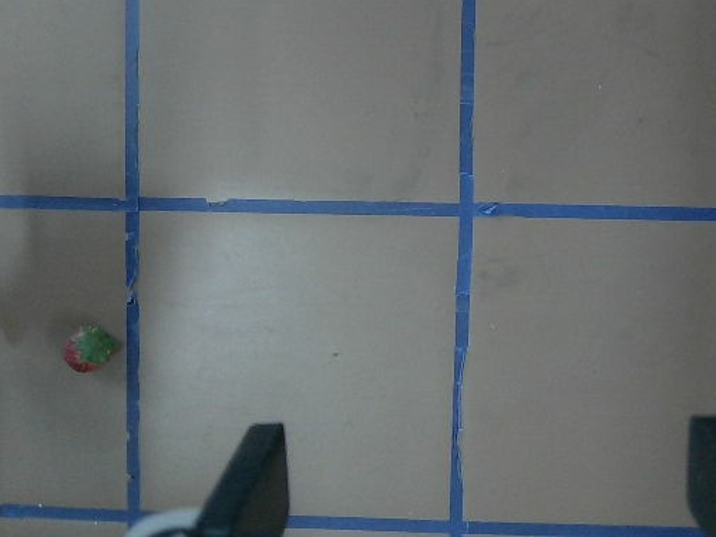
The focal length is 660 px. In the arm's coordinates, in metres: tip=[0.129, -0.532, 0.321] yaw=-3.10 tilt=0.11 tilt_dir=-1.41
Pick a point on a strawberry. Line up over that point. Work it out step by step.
Strawberry: pixel (91, 345)
Spot straight below the gripper: (461, 277)
Error right in the picture ≈ -0.260 m
Error up in the picture ≈ -0.040 m
Picture right, in the arm's axes = (cos(yaw), sin(yaw)) = (cos(-3.10), sin(-3.10)) = (-0.999, -0.042)
Picture up, in the arm's axes = (-sin(yaw), cos(yaw)) = (0.042, -0.999)
Move = error right × picture right + error up × picture up = -0.260 × (-0.999, -0.042) + (-0.040) × (0.042, -0.999) = (0.258, 0.051) m
New position = tip + move = (0.129, -0.532) + (0.258, 0.051) = (0.387, -0.481) m
Length of the move = √(0.258² + 0.051²) = 0.263 m
Lined up already (within 0.02 m)? 0.263 ≥ 0.02, so no
